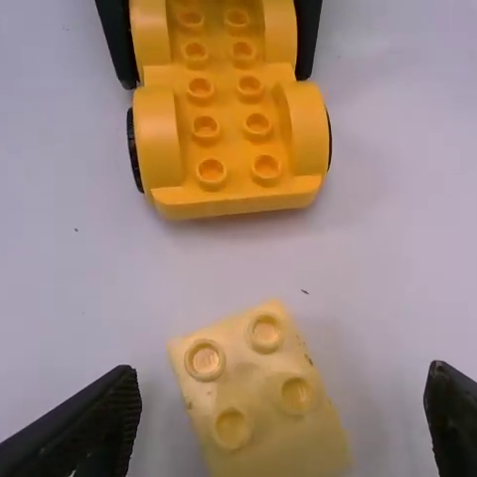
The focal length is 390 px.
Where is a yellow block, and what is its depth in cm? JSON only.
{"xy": [232, 133], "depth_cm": 12.2}
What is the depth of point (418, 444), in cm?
11.1
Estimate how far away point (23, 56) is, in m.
0.155
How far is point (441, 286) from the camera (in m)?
0.131
